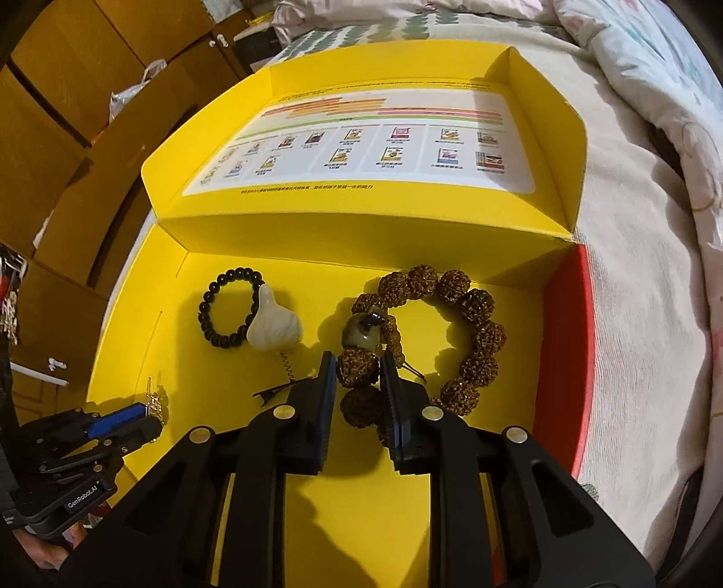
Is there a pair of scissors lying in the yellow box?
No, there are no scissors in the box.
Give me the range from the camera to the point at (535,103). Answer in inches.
approximately 5.5 in
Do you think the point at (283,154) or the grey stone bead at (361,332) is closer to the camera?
the grey stone bead at (361,332)
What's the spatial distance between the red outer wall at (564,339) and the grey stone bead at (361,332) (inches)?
approximately 4.0 in
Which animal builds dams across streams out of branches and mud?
Beavers build dams out of branches and mud.
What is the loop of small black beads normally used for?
Wearing on the wrist
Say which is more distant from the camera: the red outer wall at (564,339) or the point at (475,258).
the point at (475,258)
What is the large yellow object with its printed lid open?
It is an open box.
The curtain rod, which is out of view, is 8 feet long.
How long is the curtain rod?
The curtain rod is 8 feet long.
